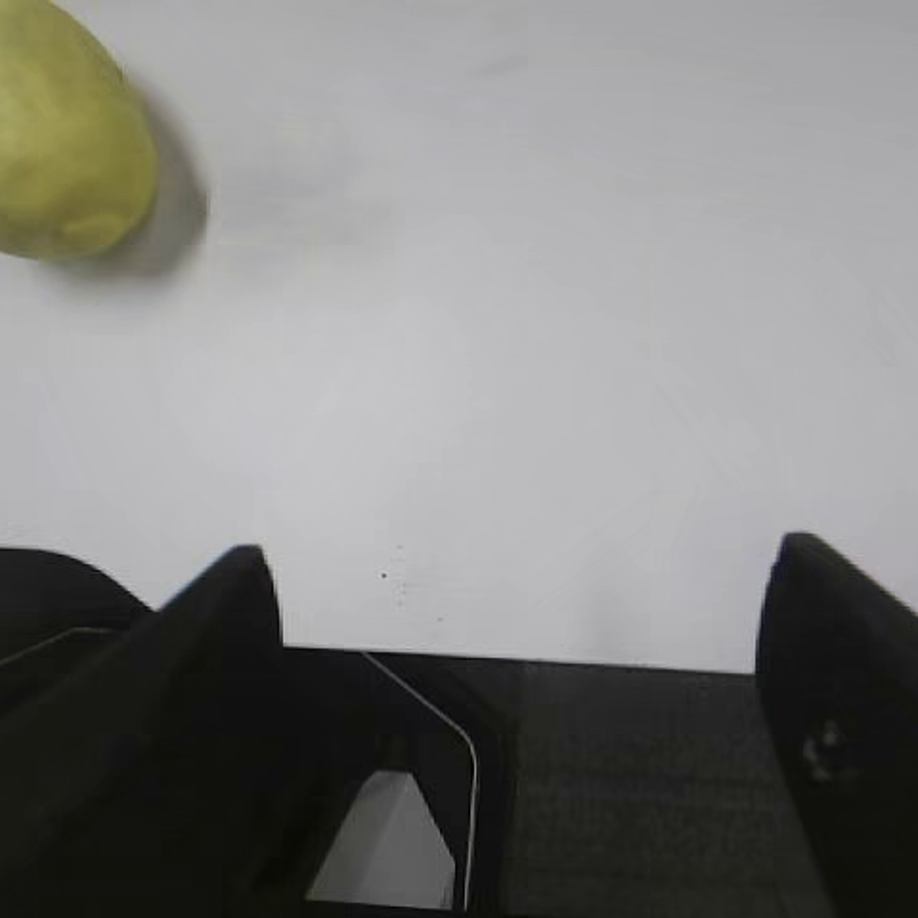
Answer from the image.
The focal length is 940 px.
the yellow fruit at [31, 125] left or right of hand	Left.
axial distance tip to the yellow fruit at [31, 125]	15.9 cm.
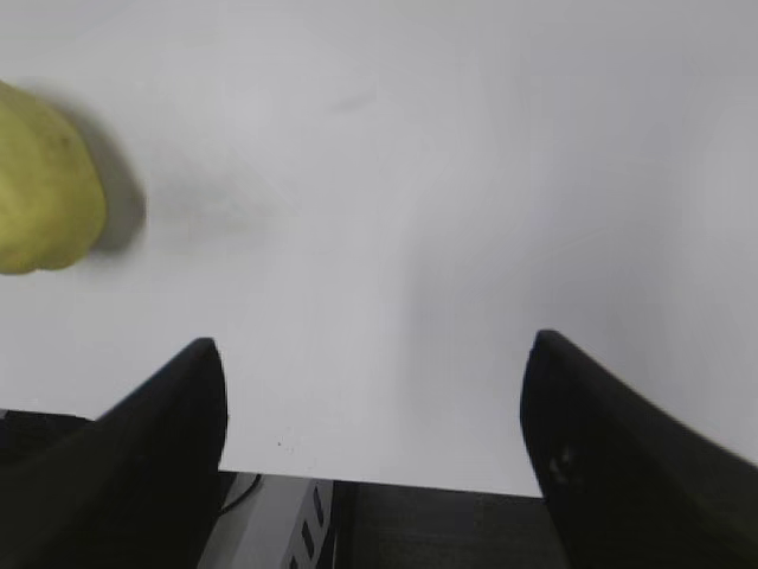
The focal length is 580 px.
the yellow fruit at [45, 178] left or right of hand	Left.
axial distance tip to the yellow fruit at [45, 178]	11.9 cm.
